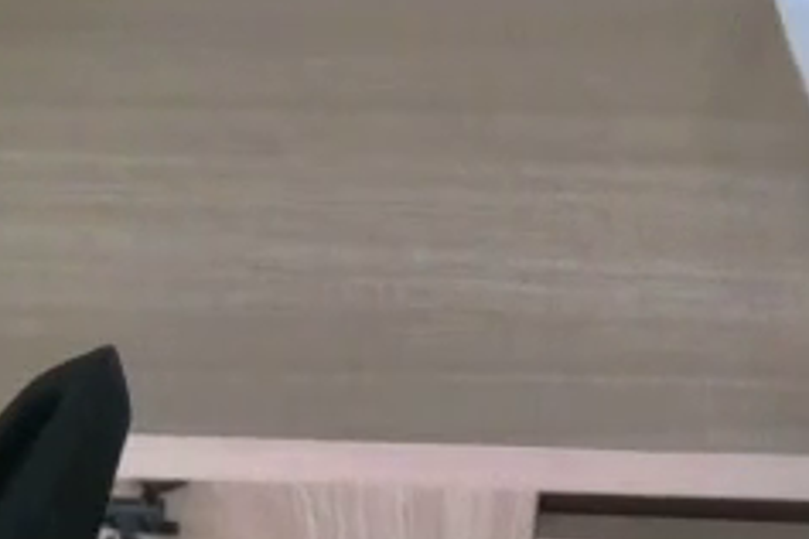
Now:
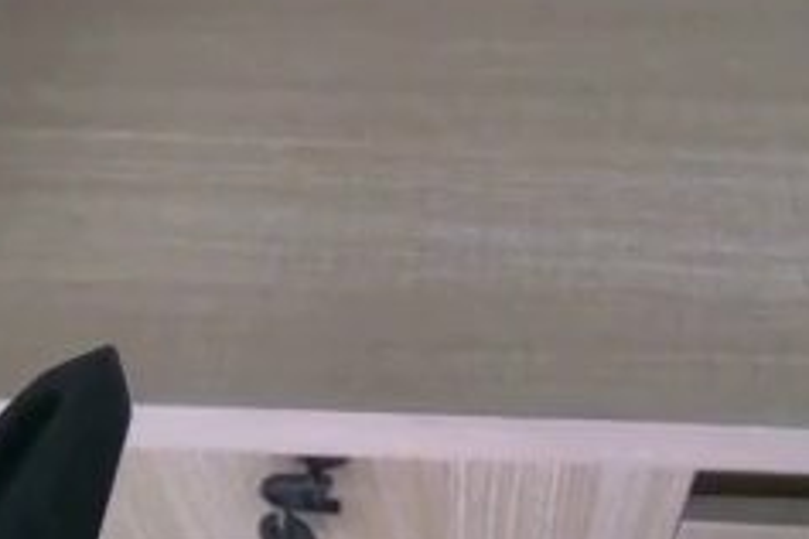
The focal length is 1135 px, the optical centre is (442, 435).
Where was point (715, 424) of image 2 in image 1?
[543, 446]
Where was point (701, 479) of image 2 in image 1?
[544, 500]
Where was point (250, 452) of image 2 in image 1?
hidden
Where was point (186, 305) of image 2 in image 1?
[13, 327]
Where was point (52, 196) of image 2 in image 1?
out of view
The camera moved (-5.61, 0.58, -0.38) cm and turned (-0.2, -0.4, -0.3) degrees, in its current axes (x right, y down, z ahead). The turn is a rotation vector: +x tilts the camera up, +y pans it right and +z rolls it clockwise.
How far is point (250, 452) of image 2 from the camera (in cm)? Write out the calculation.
Same point in image 1: hidden, so can't triangulate
Depth ≈ 40.6 cm
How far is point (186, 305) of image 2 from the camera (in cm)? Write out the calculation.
Same point in image 1: (13, 327)
Lens distortion: small
Corrected for the turn = (13, 327) rotated by (0.2, 0.4, 0.3) degrees = (22, 321)
Disparity in x = 22 − 186 = -164 px
Pixels from centre = 22 − 442 = -420 px
Depth = (focal length × move right − pixels from centre × move ahead) / disparity = (1135 × (-5.61) − (-420) × (-0.38)) / (-164) = (-6367.35 − 159.6) / (-164) = -6526.95 / (-164) = 39.8 cm
